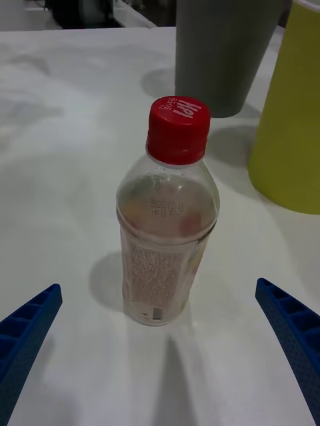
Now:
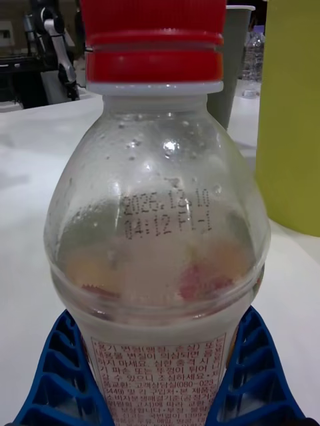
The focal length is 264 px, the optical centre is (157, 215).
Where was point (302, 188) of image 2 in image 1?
[280, 168]
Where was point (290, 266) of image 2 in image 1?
[253, 224]
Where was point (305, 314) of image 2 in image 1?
[249, 257]
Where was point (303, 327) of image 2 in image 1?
[244, 263]
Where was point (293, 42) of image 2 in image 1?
[296, 51]
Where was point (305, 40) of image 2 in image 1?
[304, 52]
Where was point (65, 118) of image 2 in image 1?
[99, 48]
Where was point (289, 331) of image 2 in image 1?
[233, 264]
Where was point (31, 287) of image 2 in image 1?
[65, 203]
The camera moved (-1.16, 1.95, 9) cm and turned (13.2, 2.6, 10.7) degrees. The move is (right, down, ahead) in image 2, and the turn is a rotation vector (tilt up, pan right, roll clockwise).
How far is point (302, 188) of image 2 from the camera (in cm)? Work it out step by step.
In image 1: (280, 168)
Lens distortion: small
Corrected for the turn = (280, 168) rotated by (-13.2, -2.6, -10.7) degrees = (258, 209)
Parallax in x = 258 - 302 = -44 px
Pixels from centre = 258 - 157 = 101 px
Depth = (focal length * move right - pixels from centre * move ahead) / parallax = (264 * (-1.16) - 101 * 9) / (-44) = (-306.24 - 909) / (-44) = -1215.24 / (-44) = 27.6 cm
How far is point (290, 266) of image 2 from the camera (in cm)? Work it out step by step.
In image 1: (253, 224)
Lens distortion: small
Corrected for the turn = (253, 224) rotated by (-13.2, -2.6, -10.7) degrees = (248, 268)
Parallax in x = 248 - 290 = -42 px
Pixels from centre = 248 - 157 = 91 px
Depth = (focal length * move right - pixels from centre * move ahead) / parallax = (264 * (-1.16) - 91 * 9) / (-42) = (-306.24 - 819) / (-42) = -1125.24 / (-42) = 26.8 cm
